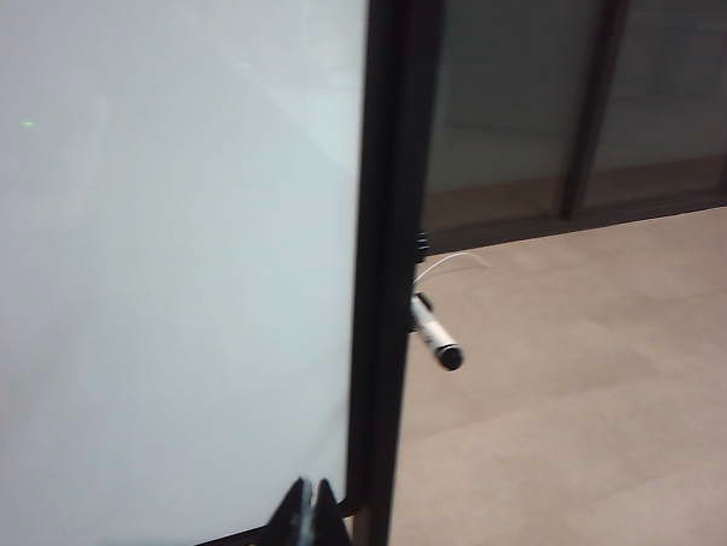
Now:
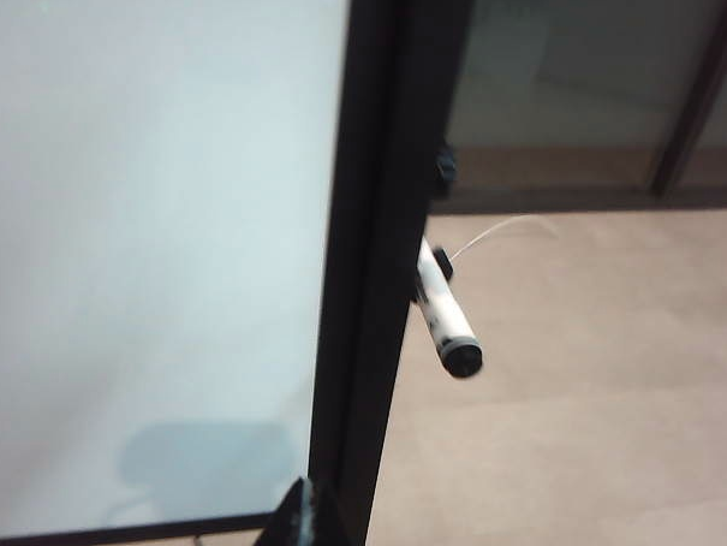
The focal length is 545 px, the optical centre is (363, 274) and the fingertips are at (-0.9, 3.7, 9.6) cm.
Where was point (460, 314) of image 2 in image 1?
[445, 330]
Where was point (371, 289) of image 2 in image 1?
[384, 326]
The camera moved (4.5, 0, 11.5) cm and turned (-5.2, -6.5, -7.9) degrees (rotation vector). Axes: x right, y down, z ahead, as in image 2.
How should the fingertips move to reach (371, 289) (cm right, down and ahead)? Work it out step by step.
In image 1: (384, 326)
Lens distortion: small
Corrected for the turn = (384, 326) rotated by (5.2, 6.5, 7.9) degrees = (442, 283)
Parallax in x = 442 - 371 = 71 px
Pixels from centre = 442 - 363 = 79 px
Depth = (focal length * move right - pixels from centre * move ahead) / parallax = (545 * 4.5 - 79 * 11.5) / 71 = (2452.5 - 908.5) / 71 = 1544 / 71 = 21.7 cm
Right of the camera = (x - centre x) * depth / focal length = (371 - 363) * 21.7 / 545 = 0.3 cm
Down from the camera = (y - centre y) * depth / focal length = (289 - 274) * 21.7 / 545 = 0.6 cm
From the fingertips = (right, down, depth) - fingertips = (0.3, 0.6, 21.7) - (-0.9, 3.7, 9.6) = (1.2, -3.1, 12.1) cm
Between the fingers? no
